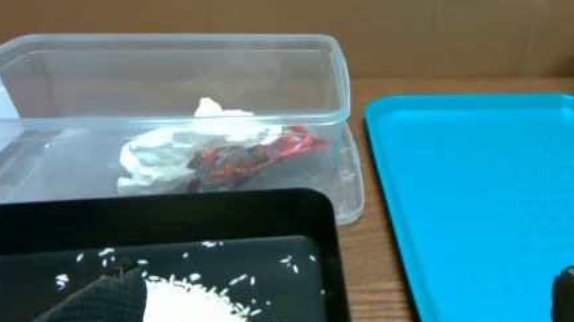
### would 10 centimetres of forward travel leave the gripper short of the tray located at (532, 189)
yes

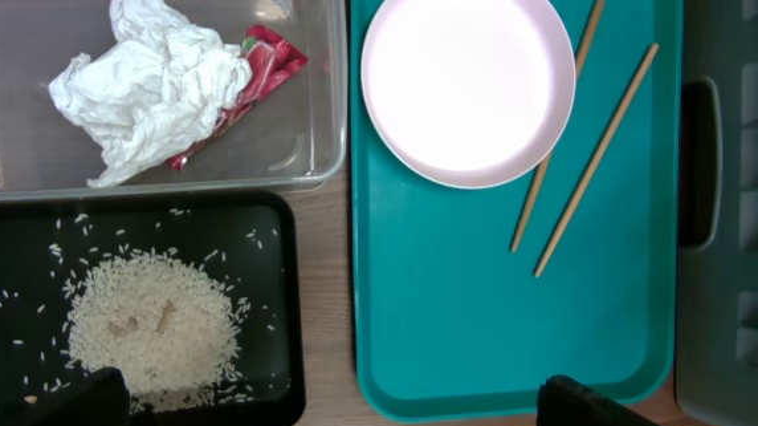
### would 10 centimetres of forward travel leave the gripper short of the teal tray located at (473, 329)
yes

